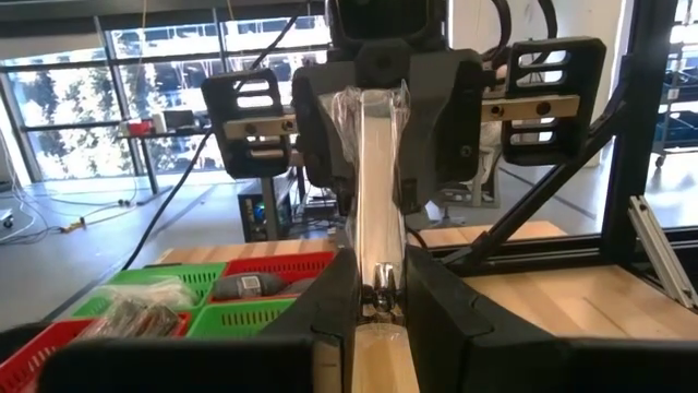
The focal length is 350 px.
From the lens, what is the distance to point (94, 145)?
432.4 cm

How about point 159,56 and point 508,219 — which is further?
point 159,56

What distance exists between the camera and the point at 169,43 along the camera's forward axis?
410.1 cm

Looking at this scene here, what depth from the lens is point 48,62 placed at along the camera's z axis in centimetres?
411.0

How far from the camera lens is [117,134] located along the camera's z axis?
14.094 feet

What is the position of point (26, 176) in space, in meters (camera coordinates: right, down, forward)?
(-3.983, -0.288, 4.287)

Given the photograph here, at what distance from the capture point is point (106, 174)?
14.470ft

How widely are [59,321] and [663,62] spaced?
2.549ft

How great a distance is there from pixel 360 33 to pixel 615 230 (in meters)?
0.523

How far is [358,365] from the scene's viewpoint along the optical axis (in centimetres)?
37.2

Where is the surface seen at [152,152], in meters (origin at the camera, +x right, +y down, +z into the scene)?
(-2.422, -0.578, 4.270)

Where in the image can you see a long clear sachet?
[374, 165]

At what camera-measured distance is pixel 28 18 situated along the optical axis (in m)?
4.017

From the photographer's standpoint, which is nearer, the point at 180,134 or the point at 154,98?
the point at 180,134

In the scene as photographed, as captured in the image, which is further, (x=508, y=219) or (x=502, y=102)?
(x=508, y=219)

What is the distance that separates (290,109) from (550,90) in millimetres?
126

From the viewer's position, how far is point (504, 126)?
0.177 meters

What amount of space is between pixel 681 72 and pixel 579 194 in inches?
62.01
